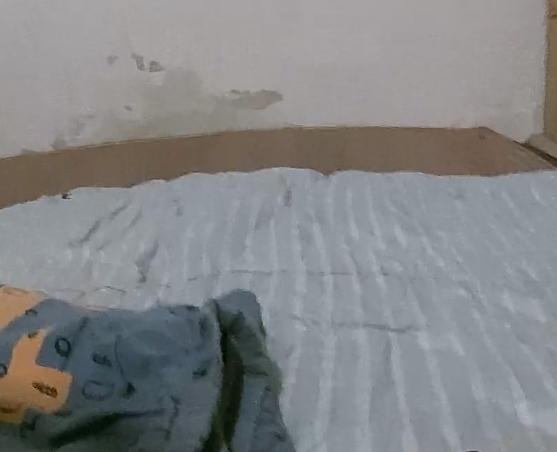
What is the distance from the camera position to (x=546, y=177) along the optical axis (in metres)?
0.565

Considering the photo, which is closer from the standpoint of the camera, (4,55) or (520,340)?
(520,340)

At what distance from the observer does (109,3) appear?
1.334 m

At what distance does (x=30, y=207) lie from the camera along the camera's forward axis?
2.018 feet

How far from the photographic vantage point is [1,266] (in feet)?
1.463

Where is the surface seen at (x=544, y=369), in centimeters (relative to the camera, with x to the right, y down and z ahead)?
(14.0, 7.0, 23.6)

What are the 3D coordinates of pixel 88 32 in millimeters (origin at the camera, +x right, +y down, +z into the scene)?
(-543, -589, 1363)

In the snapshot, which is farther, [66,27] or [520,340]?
[66,27]

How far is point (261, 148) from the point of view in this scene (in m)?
1.131

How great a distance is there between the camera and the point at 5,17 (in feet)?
4.430

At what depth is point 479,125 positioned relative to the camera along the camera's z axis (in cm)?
136.0

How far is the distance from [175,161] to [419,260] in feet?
2.597

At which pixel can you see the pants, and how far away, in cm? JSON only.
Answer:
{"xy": [61, 396], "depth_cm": 20.3}

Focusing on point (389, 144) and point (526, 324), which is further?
point (389, 144)

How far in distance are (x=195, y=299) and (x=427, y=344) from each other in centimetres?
15.6

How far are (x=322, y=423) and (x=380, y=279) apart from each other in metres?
0.154

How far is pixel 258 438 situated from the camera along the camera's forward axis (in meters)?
0.194

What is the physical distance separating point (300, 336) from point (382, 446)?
9.9 cm
